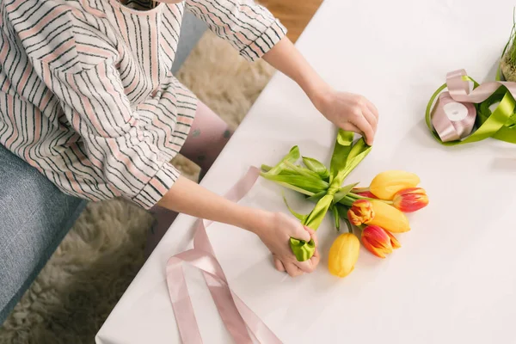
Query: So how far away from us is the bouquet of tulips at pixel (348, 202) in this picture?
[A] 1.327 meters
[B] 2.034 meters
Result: [A] 1.327 meters
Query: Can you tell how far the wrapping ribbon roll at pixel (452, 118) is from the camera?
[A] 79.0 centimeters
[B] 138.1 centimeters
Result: [B] 138.1 centimeters
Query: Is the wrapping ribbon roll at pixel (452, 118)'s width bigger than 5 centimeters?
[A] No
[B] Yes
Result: [B] Yes
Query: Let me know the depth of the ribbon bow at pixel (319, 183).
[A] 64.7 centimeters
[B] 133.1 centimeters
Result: [B] 133.1 centimeters
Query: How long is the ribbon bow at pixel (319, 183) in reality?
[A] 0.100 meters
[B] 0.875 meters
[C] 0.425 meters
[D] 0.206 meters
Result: [D] 0.206 meters
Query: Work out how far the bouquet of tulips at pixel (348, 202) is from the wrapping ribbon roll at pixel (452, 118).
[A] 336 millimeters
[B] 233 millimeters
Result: [B] 233 millimeters
